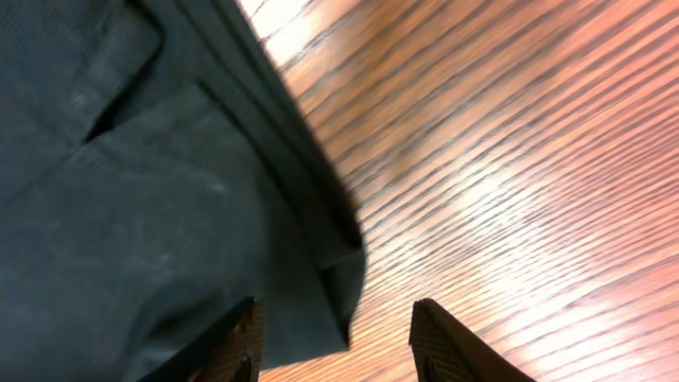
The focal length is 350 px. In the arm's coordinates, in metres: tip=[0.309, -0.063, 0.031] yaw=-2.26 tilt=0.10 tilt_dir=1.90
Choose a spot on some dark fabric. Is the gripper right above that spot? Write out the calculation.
Dark fabric: pixel (175, 213)
Where the gripper would land: (342, 232)
Gap right in the image ≈ -0.063 m
Gap up in the image ≈ 0.005 m
Image right, in the arm's axes = (cos(yaw), sin(yaw)) = (cos(-2.26), sin(-2.26)) = (-0.636, -0.772)
Image up, in the arm's axes = (-sin(yaw), cos(yaw)) = (0.772, -0.636)
Move = gap right × image right + gap up × image up = -0.063 × (-0.636, -0.772) + 0.005 × (0.772, -0.636) = (0.044, 0.045) m
New position = tip + move = (0.309, -0.063) + (0.044, 0.045) = (0.353, -0.018) m
Distance to move = √(0.044² + 0.045²) = 0.063 m
Lined up (within 0.02 m)? 0.063 ≥ 0.02, so no
